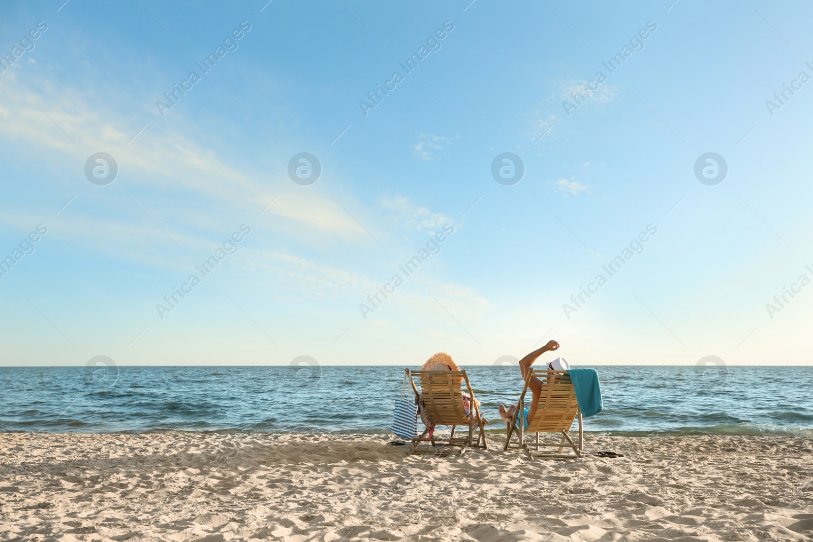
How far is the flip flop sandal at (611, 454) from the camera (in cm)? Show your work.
Edges: (594, 454), (623, 455)
Actual span: about 39.0 cm
Span in pixels = sqrt((623 - 594)^2 + (455 - 454)^2) = 29 px
Focal length: about 460 px
Depth = focal length * actual span / span in pixels = 460 * 39.0 / 29 = 618.6 cm
